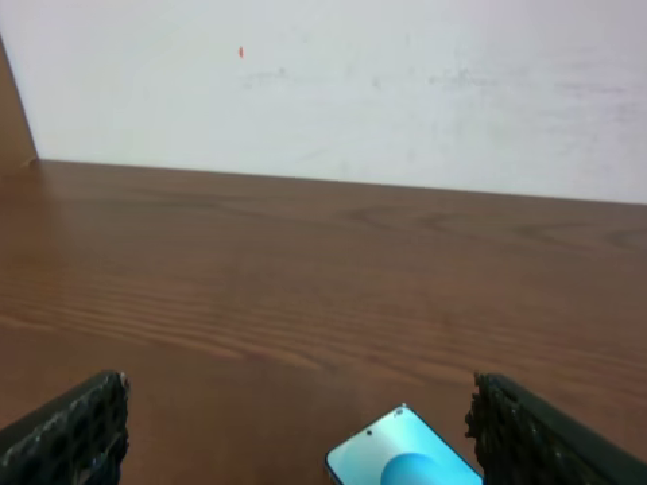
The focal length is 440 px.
Where is the phone at column 395, row 453 relative to my fingertips, in my own frame, in centimetres? Digits only. Count right and up and forward as positive. -> 5.7, -14.9, 10.4
